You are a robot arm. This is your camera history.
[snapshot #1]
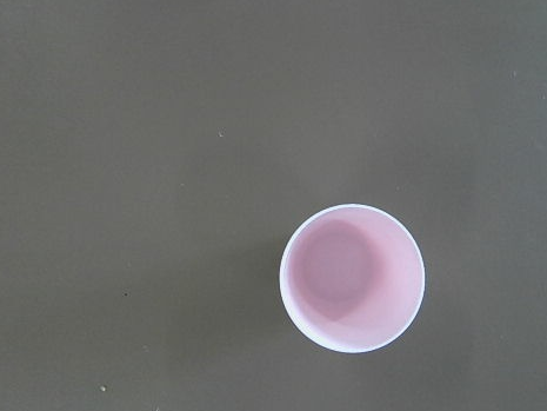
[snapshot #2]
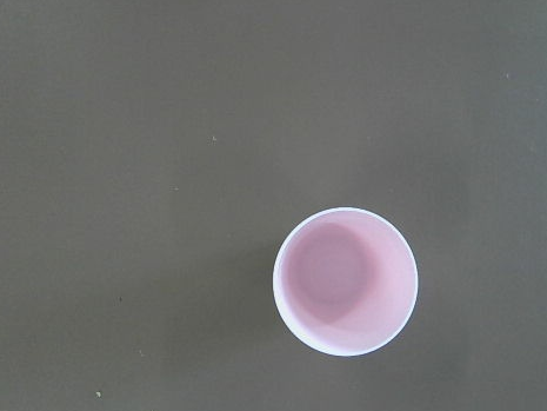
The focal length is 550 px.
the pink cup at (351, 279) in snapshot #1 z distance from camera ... 36.4cm
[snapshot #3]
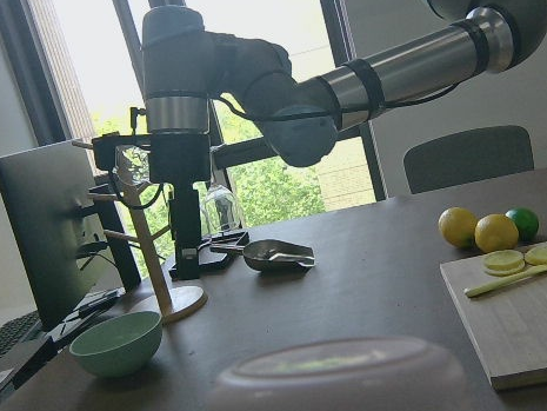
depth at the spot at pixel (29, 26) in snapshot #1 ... 37.0cm
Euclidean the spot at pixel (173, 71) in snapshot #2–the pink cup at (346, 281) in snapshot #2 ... 18.2cm
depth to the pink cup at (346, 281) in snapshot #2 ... 36.5cm
